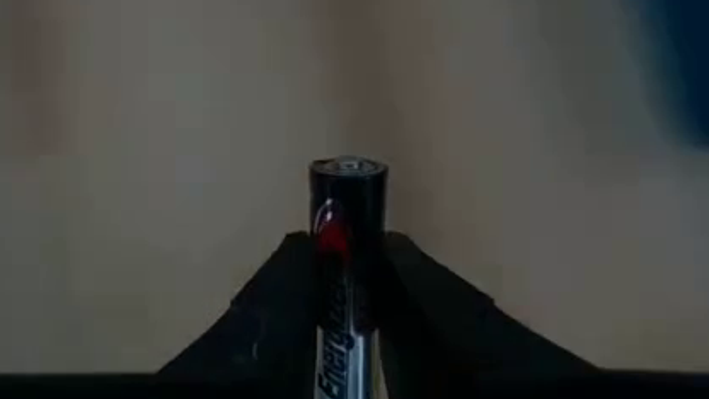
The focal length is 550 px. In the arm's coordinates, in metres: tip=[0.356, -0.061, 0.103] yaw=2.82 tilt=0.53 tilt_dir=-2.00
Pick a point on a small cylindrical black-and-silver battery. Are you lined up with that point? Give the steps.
Small cylindrical black-and-silver battery: pixel (346, 282)
Going straight down, the gripper lands at: (299, 257)
Gap right in the image ≈ -0.003 m
Gap up in the image ≈ -0.004 m
Image right, in the arm's axes = (cos(yaw), sin(yaw)) = (cos(2.82), sin(2.82)) = (-0.949, 0.316)
Image up, in the arm's axes = (-sin(yaw), cos(yaw)) = (-0.316, -0.949)
Move = gap right · image right + gap up · image up = -0.003 · (-0.949, 0.316) + (-0.004) · (-0.316, -0.949) = (0.004, 0.003) m
Goal = tip + move = (0.356, -0.061) + (0.004, 0.003) = (0.360, -0.058) m
Length of the move = √(0.004² + 0.003²) = 0.005 m
Lined up (within 0.02 m)? 0.005 < 0.02, so yes
